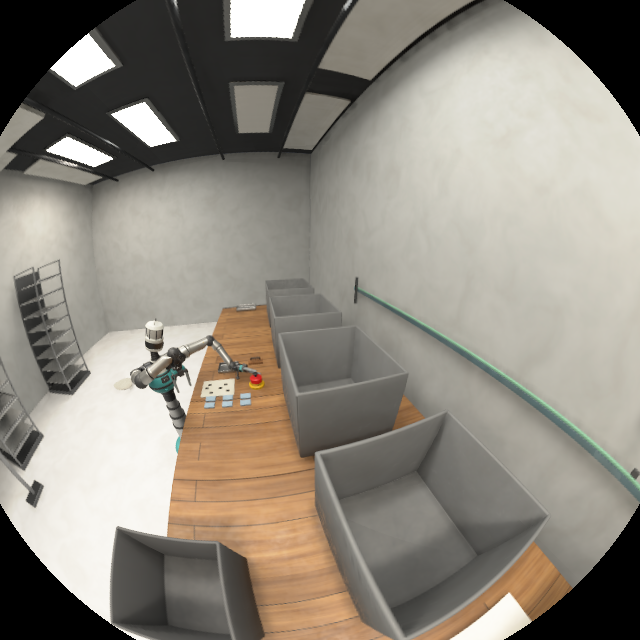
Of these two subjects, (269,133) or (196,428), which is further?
(269,133)

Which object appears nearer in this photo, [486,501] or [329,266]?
[486,501]

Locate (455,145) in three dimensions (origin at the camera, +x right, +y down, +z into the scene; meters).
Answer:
(0.962, -1.239, 1.022)

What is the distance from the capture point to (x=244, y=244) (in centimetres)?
483.0

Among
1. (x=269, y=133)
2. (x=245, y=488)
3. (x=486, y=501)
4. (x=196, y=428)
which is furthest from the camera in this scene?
(x=269, y=133)

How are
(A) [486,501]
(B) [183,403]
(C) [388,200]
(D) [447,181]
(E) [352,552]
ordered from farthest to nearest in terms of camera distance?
1. (B) [183,403]
2. (C) [388,200]
3. (D) [447,181]
4. (A) [486,501]
5. (E) [352,552]

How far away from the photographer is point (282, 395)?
59.11 inches

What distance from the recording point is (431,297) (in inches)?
63.85

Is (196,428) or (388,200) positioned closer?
(196,428)

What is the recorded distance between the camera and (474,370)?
122.9cm

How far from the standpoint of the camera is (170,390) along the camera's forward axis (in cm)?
131.7

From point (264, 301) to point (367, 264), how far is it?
3480mm

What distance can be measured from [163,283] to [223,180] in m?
2.879

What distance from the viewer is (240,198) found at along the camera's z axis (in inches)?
173.28

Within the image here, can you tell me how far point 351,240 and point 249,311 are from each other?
179.2 centimetres

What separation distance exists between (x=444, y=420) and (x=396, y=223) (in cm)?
181.0

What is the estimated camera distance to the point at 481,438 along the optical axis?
1.105 m

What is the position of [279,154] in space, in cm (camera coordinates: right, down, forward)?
(-90.0, -367.9, 393.8)

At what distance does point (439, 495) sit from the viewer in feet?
2.256

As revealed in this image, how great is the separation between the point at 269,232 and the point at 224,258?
1.235 meters

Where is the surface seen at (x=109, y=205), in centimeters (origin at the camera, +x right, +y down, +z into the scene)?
(-535.1, -291.0, 327.7)

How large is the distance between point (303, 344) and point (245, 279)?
4206mm

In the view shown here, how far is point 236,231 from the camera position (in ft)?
15.301
